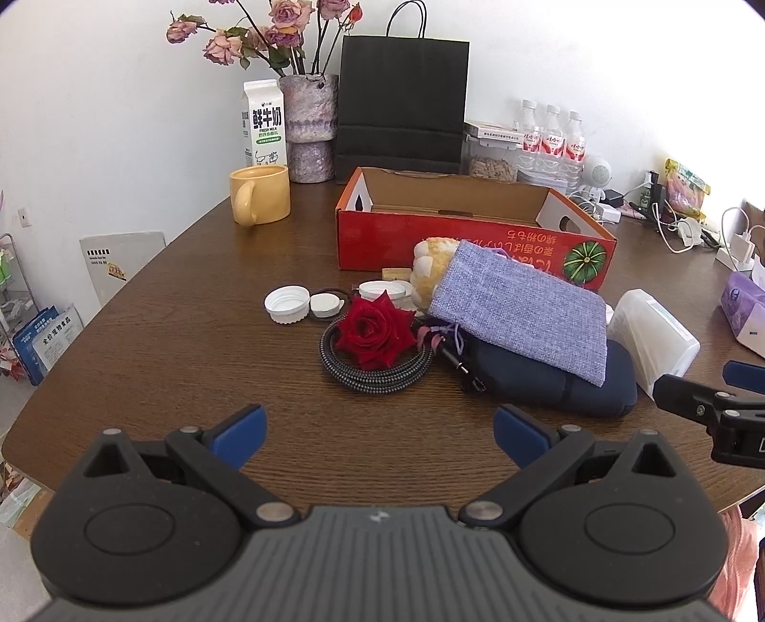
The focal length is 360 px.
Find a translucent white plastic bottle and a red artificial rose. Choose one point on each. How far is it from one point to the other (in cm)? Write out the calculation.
Translucent white plastic bottle: pixel (572, 158), depth: about 68.5 cm
Red artificial rose: pixel (376, 333), depth: about 25.6 cm
Offset in the image plane: about 59.3 cm
Depth offset = 68.5 - 25.6 = 42.9 cm
Straight-line distance = sqrt(offset in the image plane^2 + depth offset^2) = sqrt(59.3^2 + 42.9^2) = 73.2 cm
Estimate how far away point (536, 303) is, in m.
0.258
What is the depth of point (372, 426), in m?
0.227
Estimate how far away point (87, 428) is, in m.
0.196
